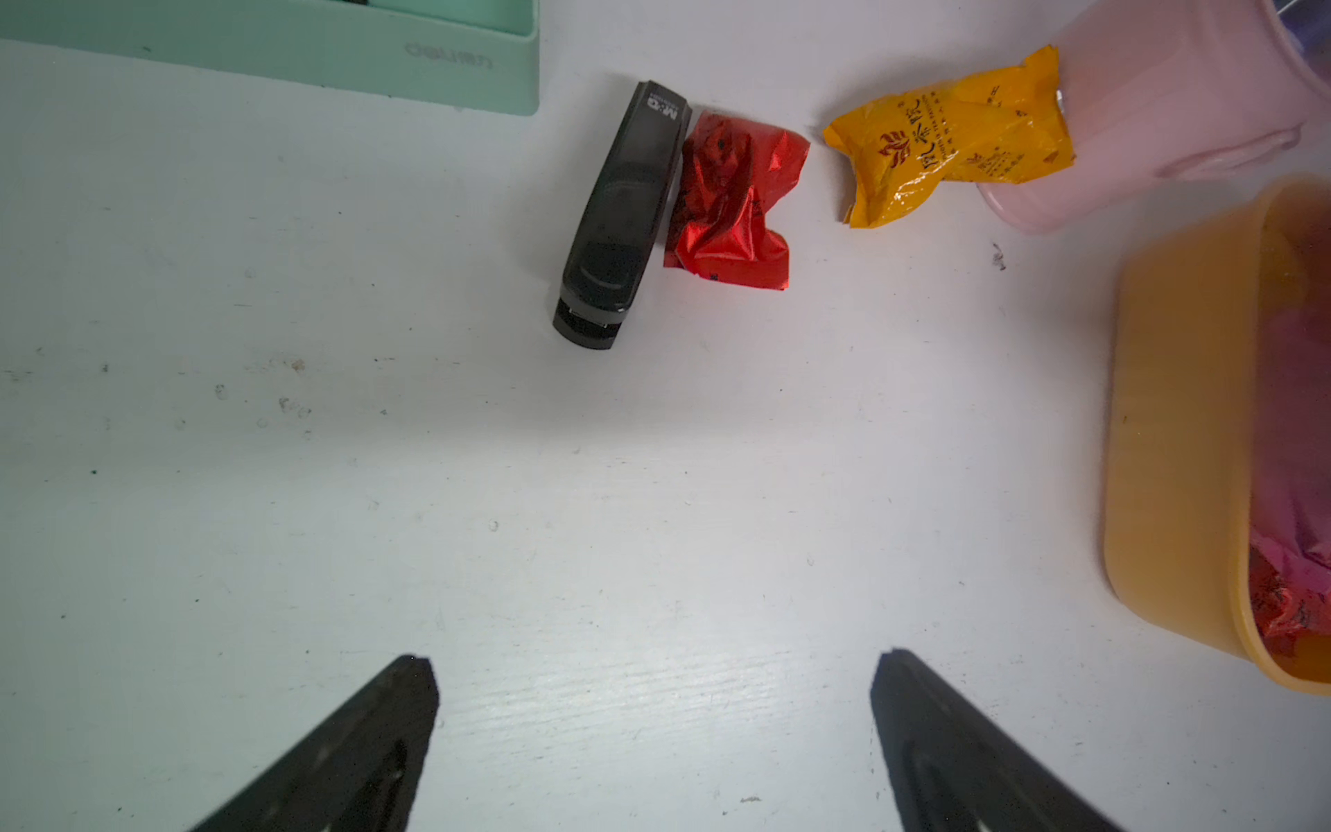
With pixel x growing to the right, is the x of the red packet at [733, 200] minus the x of the pink pen cup at [1182, 108] negative or positive?
Negative
If I stand where the camera is, which way do I move my hand to go from the yellow packet at [950, 138] to the black stapler at [623, 215], left or right?
Left
Bucketing x into two bins where bin 0 is the right half, which does the yellow packet at [950, 138] fall in, column 0 or column 1?
Column 0
A tray lid slides in from the camera's right side. Which is hidden first: the pink pen cup at [1182, 108] or the black stapler at [623, 215]?
The pink pen cup
